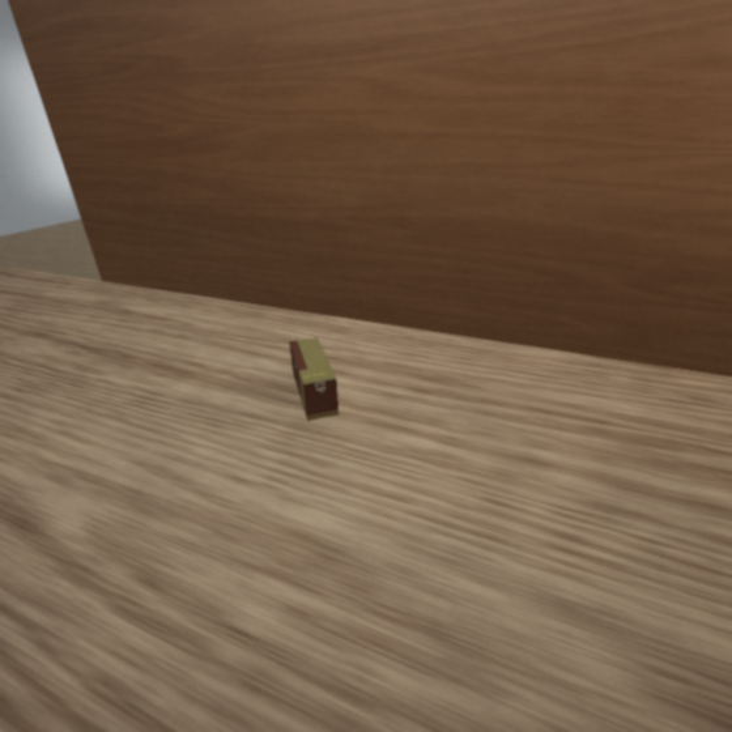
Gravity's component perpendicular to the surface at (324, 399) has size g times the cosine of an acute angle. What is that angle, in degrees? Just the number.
90

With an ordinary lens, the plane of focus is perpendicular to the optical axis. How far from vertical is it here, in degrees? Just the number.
30

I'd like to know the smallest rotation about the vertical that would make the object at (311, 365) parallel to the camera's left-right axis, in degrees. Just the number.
73

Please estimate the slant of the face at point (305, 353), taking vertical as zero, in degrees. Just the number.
90

